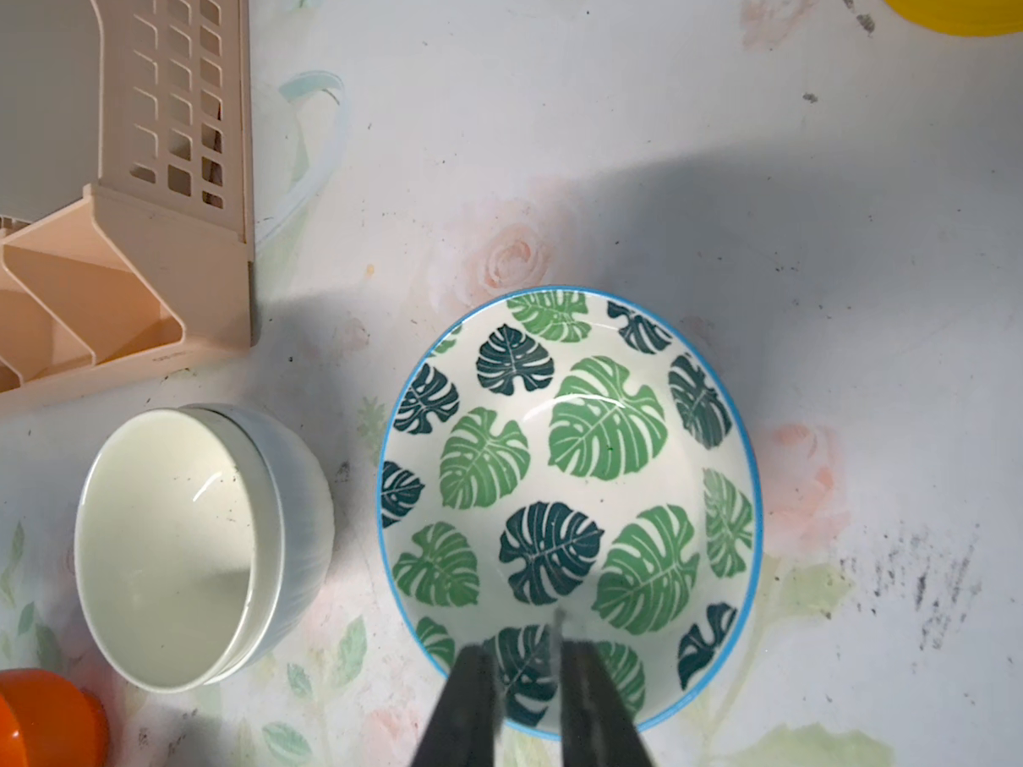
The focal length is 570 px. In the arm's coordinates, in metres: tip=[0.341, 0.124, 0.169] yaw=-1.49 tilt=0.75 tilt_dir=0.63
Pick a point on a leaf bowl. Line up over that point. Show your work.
Leaf bowl: pixel (570, 466)
Spot straight below the gripper: (661, 548)
Gap right in the picture ≈ -0.035 m
Gap up in the picture ≈ 0.025 m
Picture right, in the arm's axes = (cos(yaw), sin(yaw)) = (cos(-1.49), sin(-1.49)) = (0.081, -0.997)
Picture up, in the arm's axes = (-sin(yaw), cos(yaw)) = (0.997, 0.081)
Move = gap right · picture right + gap up · picture up = -0.035 · (0.081, -0.997) + 0.025 · (0.997, 0.081) = (0.022, 0.037) m
New position = tip + move = (0.341, 0.124) + (0.022, 0.037) = (0.363, 0.161) m
Distance to move = √(0.022² + 0.037²) = 0.043 m
Lined up before the move (within 0.02 m)? 0.043 ≥ 0.02, so no
